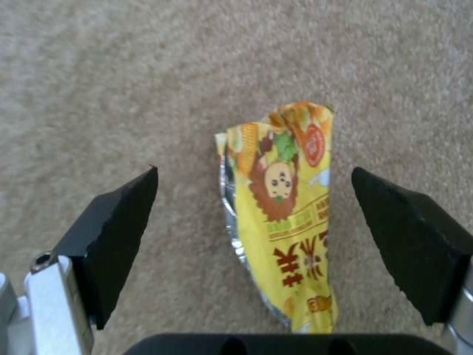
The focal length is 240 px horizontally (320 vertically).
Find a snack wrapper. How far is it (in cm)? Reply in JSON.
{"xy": [286, 262], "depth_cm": 13.5}
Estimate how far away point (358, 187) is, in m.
0.116
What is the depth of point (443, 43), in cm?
17.7
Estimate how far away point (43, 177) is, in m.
0.158
